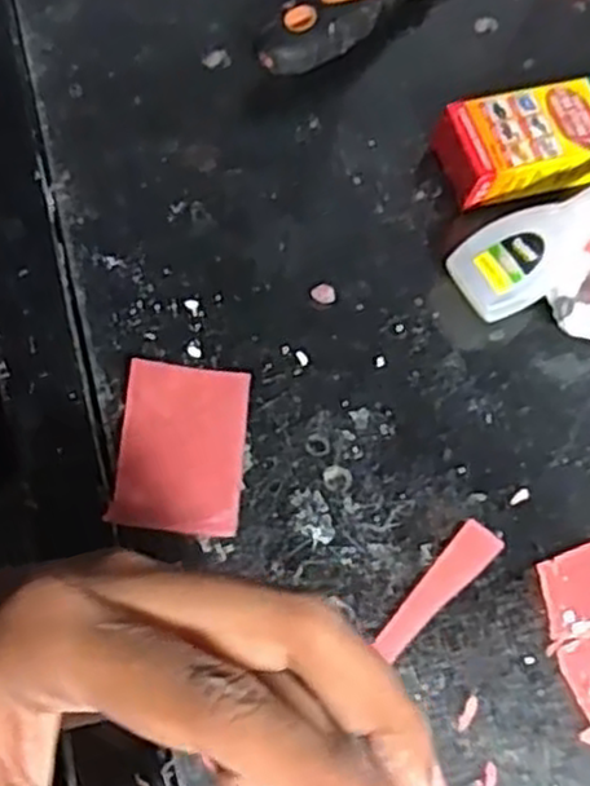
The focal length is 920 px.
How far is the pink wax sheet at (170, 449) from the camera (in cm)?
34.9
